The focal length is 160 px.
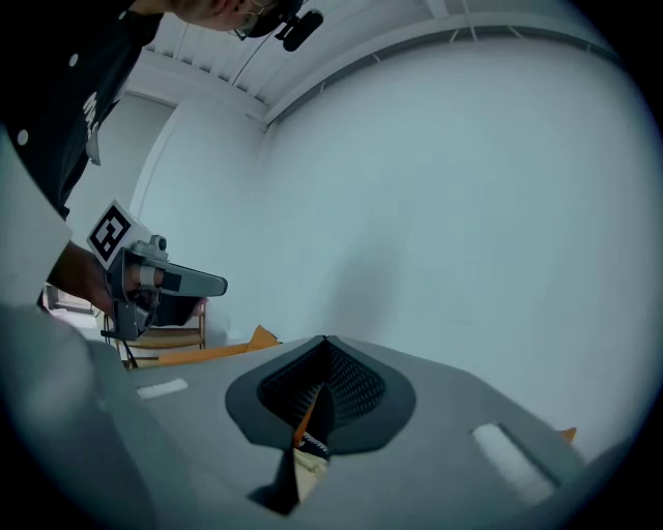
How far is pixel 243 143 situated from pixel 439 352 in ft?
7.095

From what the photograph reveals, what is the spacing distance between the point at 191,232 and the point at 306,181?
107.4 cm

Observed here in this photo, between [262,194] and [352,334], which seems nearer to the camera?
[352,334]

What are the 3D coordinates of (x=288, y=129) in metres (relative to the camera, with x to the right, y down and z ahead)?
(-0.402, -1.262, 1.191)

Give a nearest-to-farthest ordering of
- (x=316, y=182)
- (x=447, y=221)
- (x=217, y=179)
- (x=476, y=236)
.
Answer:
1. (x=476, y=236)
2. (x=447, y=221)
3. (x=316, y=182)
4. (x=217, y=179)

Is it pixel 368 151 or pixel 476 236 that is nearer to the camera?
pixel 476 236

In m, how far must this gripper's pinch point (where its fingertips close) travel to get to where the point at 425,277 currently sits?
0.471

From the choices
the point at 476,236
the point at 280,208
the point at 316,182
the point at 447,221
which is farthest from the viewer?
the point at 280,208

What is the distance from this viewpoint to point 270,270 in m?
0.981

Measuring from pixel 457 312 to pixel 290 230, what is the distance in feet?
2.910

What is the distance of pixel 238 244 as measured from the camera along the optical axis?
4.417 feet

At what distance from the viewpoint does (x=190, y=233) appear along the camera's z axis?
1.051 meters

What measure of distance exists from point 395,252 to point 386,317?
234mm

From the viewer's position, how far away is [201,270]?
1139mm

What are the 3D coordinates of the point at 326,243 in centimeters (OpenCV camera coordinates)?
(-2.0, -9.1, 73.3)

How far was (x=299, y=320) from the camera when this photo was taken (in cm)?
78.1

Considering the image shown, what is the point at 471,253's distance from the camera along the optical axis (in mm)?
378

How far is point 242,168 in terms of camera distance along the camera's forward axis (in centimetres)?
131.3

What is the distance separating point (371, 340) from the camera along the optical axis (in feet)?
1.774

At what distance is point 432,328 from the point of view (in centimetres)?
42.4

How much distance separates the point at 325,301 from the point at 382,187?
1.800ft

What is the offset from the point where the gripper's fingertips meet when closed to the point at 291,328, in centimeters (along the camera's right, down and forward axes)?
(-21.0, 30.8, 70.2)

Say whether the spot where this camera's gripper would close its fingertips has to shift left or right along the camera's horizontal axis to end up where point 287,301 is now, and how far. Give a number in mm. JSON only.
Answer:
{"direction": "left", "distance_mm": 239}

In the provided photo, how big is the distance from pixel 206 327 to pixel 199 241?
0.783 metres

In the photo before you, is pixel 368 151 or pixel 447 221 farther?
pixel 368 151

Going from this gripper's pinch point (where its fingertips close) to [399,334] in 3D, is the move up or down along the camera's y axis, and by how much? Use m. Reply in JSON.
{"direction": "down", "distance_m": 0.194}

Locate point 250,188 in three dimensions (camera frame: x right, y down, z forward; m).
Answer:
(-0.801, -0.736, 1.367)
